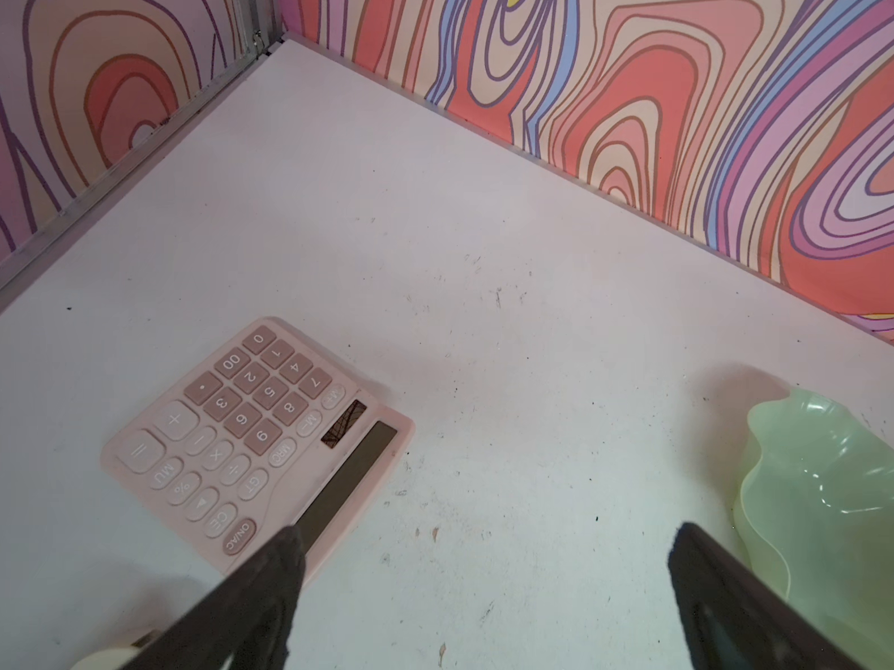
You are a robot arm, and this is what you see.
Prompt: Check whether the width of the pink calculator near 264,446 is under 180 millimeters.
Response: Yes.

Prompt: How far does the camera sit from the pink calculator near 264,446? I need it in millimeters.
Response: 233 millimeters.

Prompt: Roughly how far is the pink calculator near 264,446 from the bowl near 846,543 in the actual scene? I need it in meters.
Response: 0.525 meters.

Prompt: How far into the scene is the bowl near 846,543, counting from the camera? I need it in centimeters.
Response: 37.3 centimeters.

